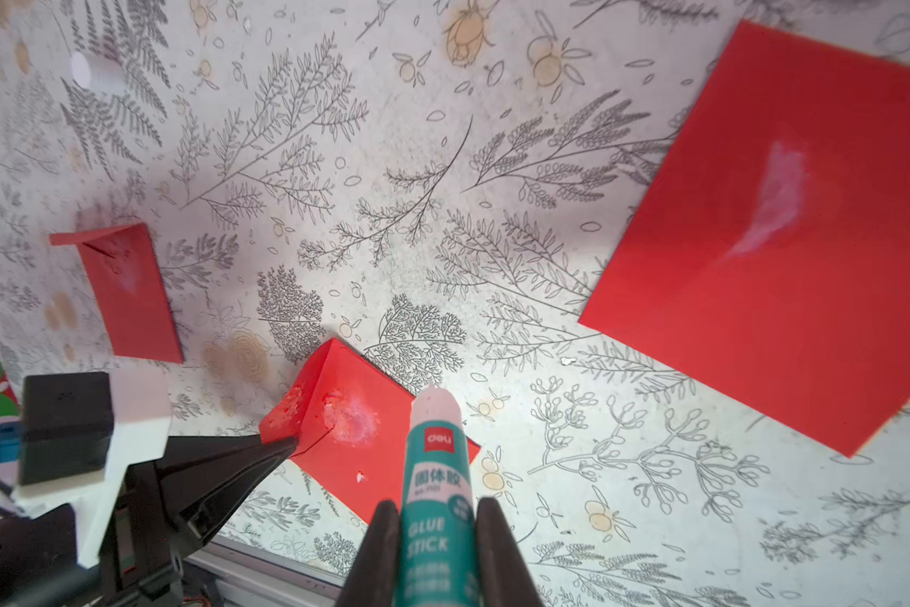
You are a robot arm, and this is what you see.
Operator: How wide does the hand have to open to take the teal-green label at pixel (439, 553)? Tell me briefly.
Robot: The width of the teal-green label at pixel (439, 553) is 1.6 cm.
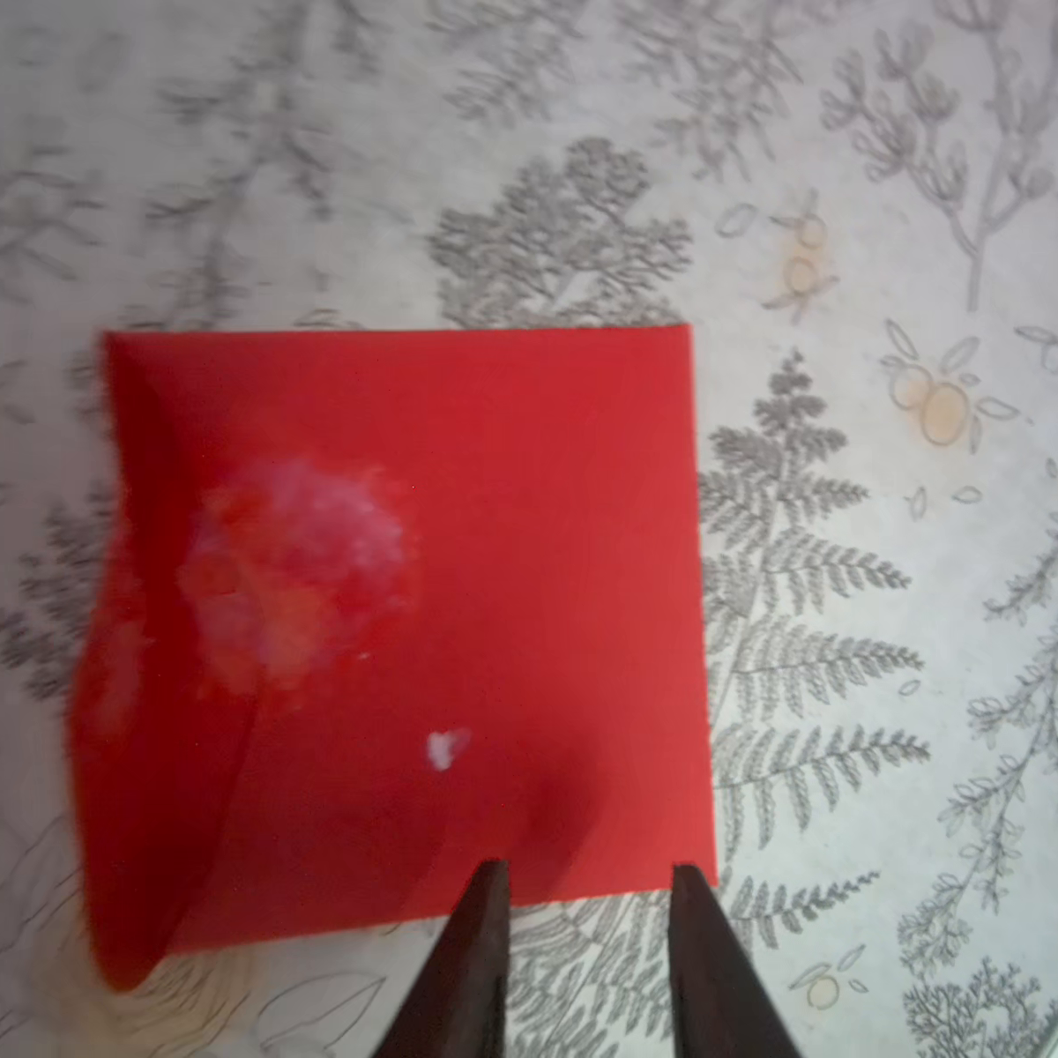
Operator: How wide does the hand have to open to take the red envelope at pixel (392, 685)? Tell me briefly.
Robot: The width of the red envelope at pixel (392, 685) is 11.6 cm.
